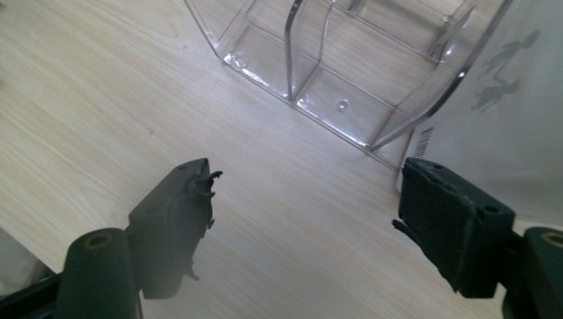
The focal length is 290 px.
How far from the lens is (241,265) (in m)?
0.243

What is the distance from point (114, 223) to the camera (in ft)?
0.840

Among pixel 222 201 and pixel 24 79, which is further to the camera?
pixel 24 79

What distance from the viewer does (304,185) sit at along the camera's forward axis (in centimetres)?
24.7

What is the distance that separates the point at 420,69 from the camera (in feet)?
0.822

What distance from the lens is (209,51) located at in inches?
10.55

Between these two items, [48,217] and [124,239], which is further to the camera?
[48,217]

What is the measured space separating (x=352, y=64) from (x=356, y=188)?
109mm

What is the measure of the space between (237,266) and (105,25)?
10.29 inches

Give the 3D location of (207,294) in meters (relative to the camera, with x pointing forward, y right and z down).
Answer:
(0.242, -0.062, 0.114)

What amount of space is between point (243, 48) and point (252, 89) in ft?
0.133

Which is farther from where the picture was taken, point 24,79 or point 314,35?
point 24,79

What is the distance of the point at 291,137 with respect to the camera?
0.253 metres

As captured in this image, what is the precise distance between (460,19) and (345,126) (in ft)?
0.457

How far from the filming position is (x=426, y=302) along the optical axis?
22.9cm

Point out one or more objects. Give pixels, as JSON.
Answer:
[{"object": "clear plastic box", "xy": [345, 60]}]

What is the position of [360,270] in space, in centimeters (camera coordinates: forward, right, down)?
(23.6, 6.5, 9.1)

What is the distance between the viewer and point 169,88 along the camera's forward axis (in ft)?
0.876
